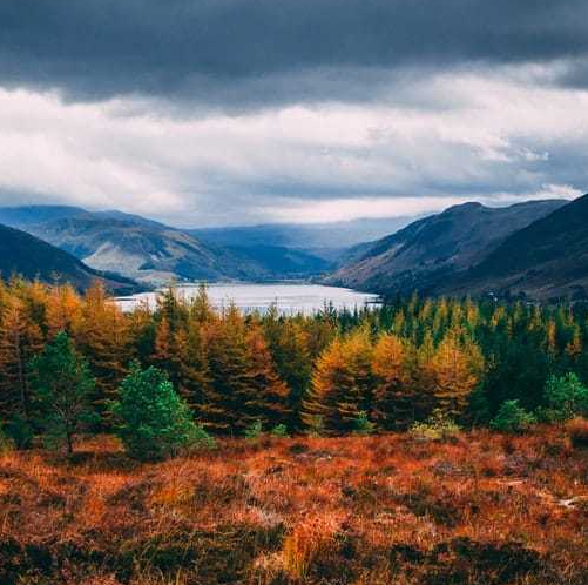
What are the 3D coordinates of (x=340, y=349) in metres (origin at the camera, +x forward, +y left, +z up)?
(62.08, -5.13, -6.34)

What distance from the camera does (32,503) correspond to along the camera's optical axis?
35.4ft

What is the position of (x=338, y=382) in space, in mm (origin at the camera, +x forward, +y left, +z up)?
(60111, -4726, -9654)

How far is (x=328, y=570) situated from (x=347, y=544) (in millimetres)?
956

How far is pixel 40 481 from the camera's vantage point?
1281 cm

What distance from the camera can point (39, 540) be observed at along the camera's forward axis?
8.35 m

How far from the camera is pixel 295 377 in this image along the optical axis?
7064 centimetres

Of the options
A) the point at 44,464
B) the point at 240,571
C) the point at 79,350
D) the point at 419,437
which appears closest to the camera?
the point at 240,571

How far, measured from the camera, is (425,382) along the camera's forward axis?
61871 mm

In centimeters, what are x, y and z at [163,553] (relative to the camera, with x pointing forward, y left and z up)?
(826, 195, -393)

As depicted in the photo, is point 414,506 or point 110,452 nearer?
point 414,506

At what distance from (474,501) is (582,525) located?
2177 mm

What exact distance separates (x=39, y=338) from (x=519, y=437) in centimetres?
5395

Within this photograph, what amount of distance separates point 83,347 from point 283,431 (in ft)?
95.4

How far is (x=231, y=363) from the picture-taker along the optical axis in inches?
2383

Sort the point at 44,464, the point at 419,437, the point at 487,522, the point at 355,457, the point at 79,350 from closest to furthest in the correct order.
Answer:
the point at 487,522 < the point at 44,464 < the point at 355,457 < the point at 419,437 < the point at 79,350

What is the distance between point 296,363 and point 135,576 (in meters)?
63.5

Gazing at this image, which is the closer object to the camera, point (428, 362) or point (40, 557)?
point (40, 557)

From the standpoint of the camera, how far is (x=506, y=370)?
7692cm

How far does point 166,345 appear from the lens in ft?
201

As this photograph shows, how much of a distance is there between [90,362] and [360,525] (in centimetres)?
5375

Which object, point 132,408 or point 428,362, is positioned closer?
point 132,408

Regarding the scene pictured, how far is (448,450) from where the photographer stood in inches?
774
